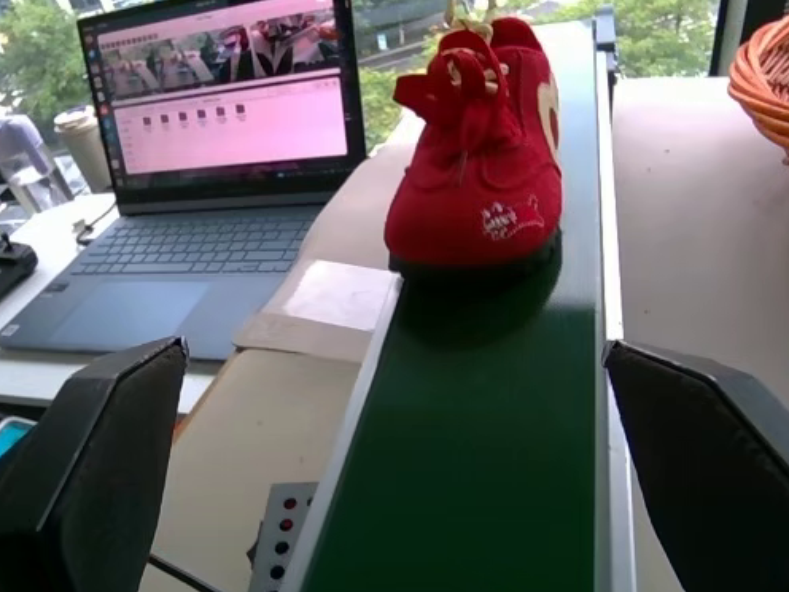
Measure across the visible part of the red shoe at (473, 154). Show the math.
True span ~ 10.3 cm
Endpoints: (473, 32), (473, 272)
Span in the image = 272 - 32 = 240 px
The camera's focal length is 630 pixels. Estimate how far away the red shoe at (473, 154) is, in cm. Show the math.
Depth = focal length * true span / span in the image = 630 * 10.3 / 240 = 27.0 cm
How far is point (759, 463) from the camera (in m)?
0.07
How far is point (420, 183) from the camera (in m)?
0.27
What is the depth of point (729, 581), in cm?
7.1
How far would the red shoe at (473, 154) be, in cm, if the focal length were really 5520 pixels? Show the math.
Depth = focal length * true span / span in the image = 5520 * 10.3 / 240 = 236.9 cm
